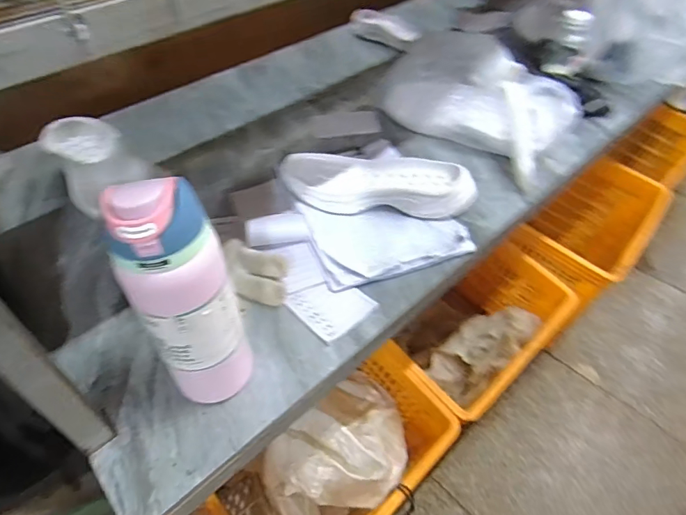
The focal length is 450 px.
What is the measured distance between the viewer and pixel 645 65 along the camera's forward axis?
95.1 centimetres

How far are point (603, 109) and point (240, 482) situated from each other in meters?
1.126

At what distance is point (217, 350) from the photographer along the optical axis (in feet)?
1.427

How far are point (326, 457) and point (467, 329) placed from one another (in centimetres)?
60.8

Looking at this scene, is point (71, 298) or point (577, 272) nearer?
point (71, 298)

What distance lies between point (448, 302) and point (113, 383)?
1.115 metres

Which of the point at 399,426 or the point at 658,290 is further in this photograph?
the point at 658,290

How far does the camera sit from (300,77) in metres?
1.097

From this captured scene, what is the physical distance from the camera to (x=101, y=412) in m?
0.481

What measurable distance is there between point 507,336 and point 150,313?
1.017 metres

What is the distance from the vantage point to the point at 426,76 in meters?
0.841

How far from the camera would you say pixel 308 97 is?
1.016 metres

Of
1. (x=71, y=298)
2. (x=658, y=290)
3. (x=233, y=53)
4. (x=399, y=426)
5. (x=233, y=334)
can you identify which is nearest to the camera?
(x=233, y=334)

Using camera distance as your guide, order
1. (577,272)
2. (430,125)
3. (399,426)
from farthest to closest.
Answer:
(577,272) > (399,426) > (430,125)

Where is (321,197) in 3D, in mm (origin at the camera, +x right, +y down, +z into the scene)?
(-34, -94, 702)

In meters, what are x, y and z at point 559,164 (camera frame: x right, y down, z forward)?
(0.380, -0.164, 0.801)

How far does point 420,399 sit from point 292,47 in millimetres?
962

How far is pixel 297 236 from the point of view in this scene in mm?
644

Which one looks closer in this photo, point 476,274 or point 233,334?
point 233,334

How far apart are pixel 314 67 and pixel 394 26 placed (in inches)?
9.98

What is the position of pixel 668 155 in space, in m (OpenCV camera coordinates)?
(1.249, -0.391, 1.764)

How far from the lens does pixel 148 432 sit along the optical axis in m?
0.470

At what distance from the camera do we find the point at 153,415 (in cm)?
48.3
